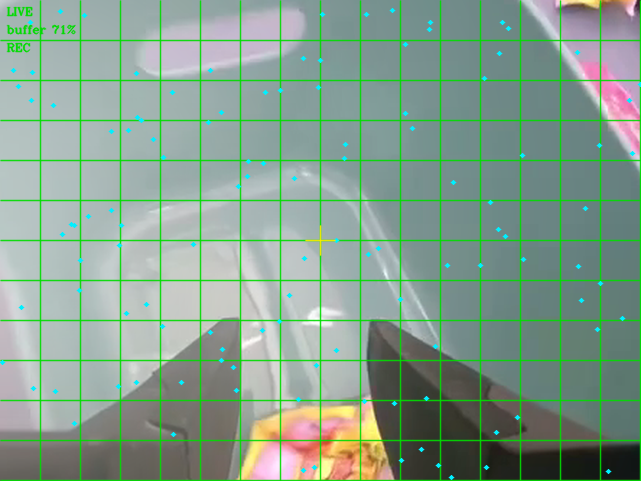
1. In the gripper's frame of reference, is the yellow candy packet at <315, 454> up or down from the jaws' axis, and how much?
Down 3.0 in
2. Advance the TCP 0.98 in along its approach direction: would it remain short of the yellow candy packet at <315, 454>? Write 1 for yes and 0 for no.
1
